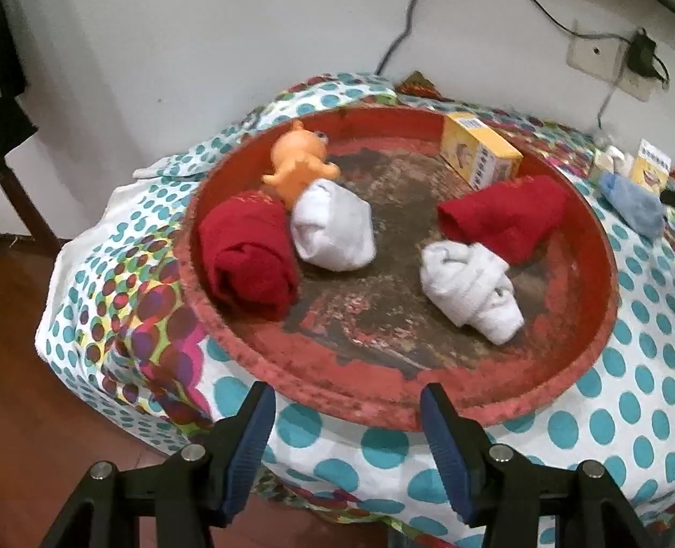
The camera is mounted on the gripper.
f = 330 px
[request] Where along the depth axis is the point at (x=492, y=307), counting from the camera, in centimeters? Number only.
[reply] 17.3
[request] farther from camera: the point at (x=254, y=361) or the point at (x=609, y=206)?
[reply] point at (x=609, y=206)
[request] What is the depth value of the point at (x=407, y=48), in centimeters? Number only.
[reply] 41.1
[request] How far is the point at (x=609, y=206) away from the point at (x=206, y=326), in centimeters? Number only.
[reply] 41.8
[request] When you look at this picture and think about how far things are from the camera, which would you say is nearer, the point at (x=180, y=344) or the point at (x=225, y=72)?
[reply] point at (x=180, y=344)
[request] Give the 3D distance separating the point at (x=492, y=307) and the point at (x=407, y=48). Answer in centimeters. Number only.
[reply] 43.7
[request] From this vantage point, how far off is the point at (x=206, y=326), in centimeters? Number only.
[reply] 15.6
